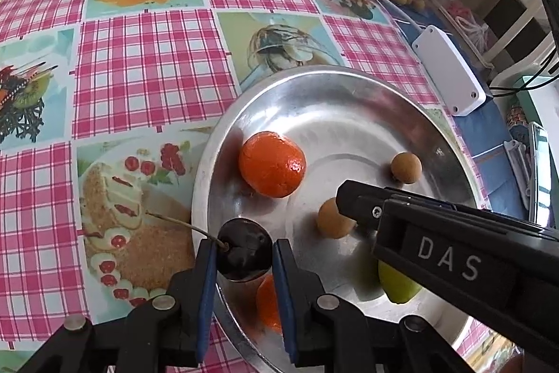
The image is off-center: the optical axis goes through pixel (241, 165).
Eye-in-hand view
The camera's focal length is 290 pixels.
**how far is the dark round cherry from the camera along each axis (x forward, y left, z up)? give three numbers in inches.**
(4.5, -0.1, -1.4)

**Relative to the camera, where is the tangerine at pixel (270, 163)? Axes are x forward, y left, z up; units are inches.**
(6.3, -0.6, 0.2)

